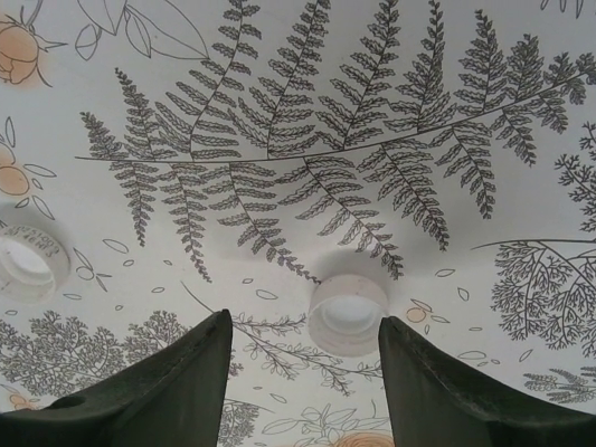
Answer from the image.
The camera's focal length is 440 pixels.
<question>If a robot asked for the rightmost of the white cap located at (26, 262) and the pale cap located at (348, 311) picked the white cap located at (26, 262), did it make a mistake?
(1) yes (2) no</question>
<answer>(1)</answer>
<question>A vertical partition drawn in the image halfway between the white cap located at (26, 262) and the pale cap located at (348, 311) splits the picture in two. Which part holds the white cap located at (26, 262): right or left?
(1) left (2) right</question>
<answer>(1)</answer>
